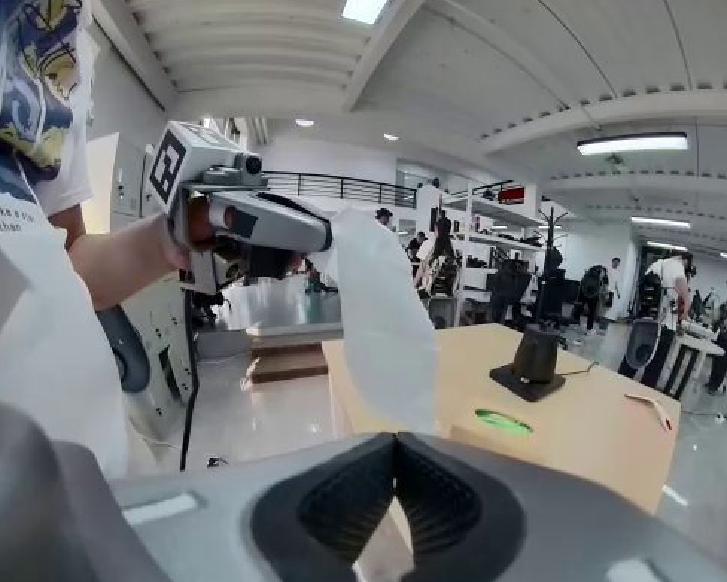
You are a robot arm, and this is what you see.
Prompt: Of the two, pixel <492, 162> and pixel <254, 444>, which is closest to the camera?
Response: Pixel <254, 444>.

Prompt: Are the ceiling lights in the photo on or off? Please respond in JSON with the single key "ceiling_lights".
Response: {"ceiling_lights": "on"}

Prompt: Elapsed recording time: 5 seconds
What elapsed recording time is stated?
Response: The stated elapsed recording time is 5 seconds.

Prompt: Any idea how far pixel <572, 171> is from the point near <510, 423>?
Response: 175 inches.

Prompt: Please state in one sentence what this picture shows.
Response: The picture shows a hand-held gripper holding a thin white sheet beside a light wooden table in a large, busy workspace.

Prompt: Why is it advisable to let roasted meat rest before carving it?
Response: Resting roasted meat helps it retain its juices when it is carved.

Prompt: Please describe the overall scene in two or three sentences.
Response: The photo shows a spacious indoor workspace with a white ceiling, bright lights and several people in the background. In the foreground, a person holds a grey gripper device bearing a black-and-white marker, and a thin white sheet hangs from its tip. A light wooden table with a black object on it stands nearby.

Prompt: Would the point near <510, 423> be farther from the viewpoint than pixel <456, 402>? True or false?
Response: False.

